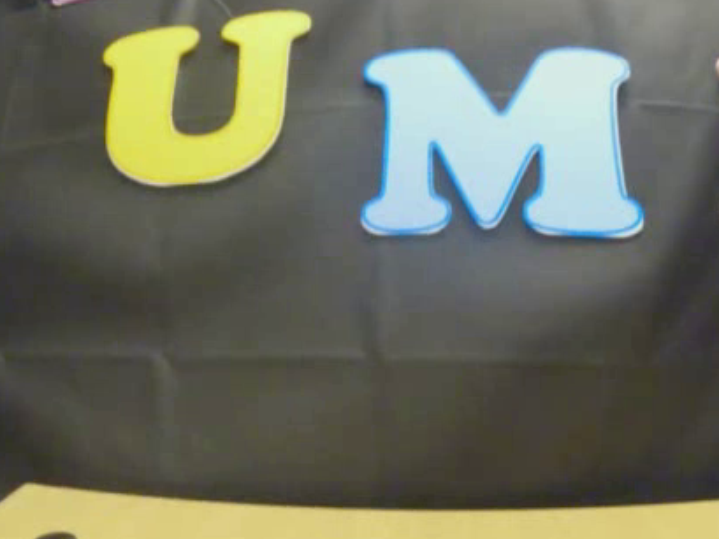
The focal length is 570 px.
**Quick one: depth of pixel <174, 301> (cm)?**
87.7 centimetres

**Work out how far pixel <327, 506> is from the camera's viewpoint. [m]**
0.827 metres

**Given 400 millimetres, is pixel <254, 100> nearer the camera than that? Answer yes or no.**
No

